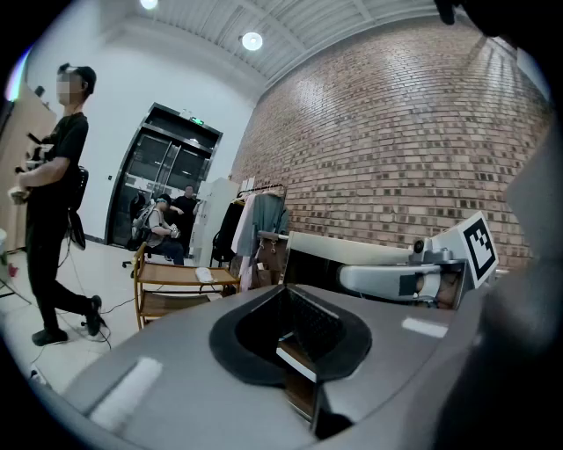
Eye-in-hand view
Say the depth of the surface at column 224, row 195. Give it in metres. Number only.
2.360
I'd like the distance from the camera to the surface at column 346, row 246. Give it in metres. Number only.
0.440
Find the difference in distance from the camera, the surface at column 331, row 146 versus the surface at column 230, row 293. Give it in metres. Number only.
0.157
